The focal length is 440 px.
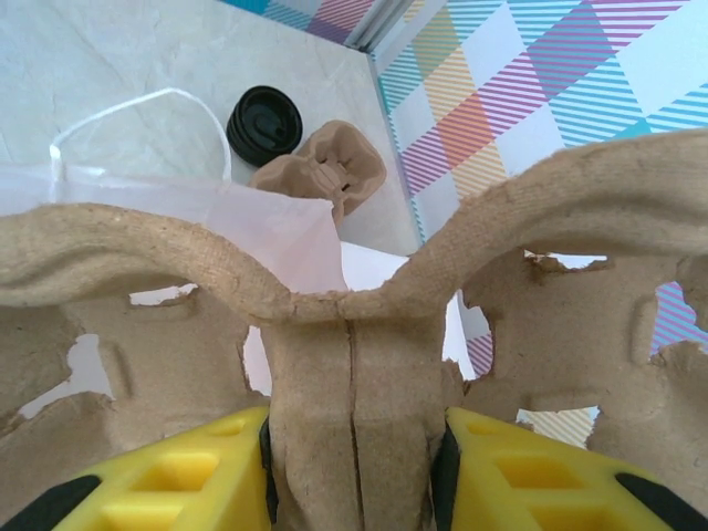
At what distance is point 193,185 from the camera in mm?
230

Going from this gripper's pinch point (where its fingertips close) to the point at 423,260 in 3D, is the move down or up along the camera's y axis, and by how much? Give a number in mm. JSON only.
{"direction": "up", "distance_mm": 36}

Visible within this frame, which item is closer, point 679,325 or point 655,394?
point 655,394

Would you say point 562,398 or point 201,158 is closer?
point 562,398

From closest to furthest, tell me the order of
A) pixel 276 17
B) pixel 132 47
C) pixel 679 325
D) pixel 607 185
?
1. pixel 607 185
2. pixel 679 325
3. pixel 132 47
4. pixel 276 17

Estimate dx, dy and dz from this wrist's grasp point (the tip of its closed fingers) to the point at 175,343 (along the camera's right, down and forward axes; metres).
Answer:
(-0.040, -0.018, 0.002)

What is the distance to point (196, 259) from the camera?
0.218 feet

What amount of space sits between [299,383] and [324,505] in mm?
22

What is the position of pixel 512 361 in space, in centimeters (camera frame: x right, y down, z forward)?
(3.6, 2.1, 9.5)

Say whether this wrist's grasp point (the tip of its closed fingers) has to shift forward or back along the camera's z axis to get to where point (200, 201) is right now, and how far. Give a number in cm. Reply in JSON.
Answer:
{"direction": "forward", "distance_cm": 15.0}

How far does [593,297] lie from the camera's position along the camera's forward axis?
0.290 feet

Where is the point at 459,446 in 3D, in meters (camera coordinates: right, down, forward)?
(0.018, 0.029, 0.071)

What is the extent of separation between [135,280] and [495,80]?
66.6cm

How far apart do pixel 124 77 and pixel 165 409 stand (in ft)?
1.77

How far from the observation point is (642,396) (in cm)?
9.4

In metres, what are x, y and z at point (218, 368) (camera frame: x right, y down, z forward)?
(-0.029, 0.023, 0.096)

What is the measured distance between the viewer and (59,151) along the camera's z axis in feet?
1.45

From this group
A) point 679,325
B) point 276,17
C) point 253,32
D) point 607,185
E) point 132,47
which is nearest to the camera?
point 607,185

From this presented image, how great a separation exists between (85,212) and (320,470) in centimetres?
5.6

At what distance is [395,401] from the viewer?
7.2cm

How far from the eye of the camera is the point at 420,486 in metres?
0.07

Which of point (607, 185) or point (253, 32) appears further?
point (253, 32)

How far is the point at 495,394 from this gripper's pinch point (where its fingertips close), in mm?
32

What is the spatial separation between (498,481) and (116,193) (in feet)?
0.72

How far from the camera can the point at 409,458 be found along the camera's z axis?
0.07 metres

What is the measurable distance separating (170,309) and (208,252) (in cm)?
3.1

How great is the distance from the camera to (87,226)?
0.07 meters
